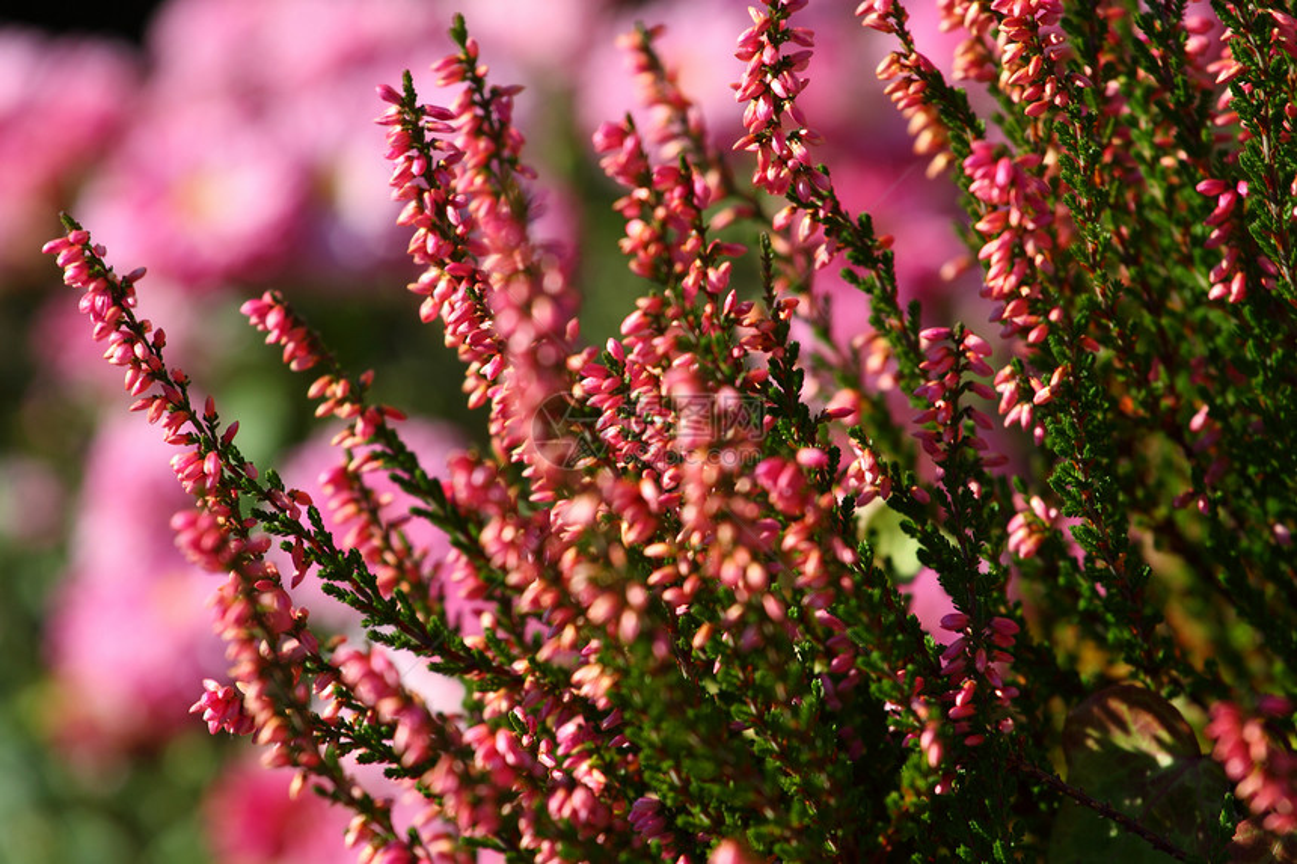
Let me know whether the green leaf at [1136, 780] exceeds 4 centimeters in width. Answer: No
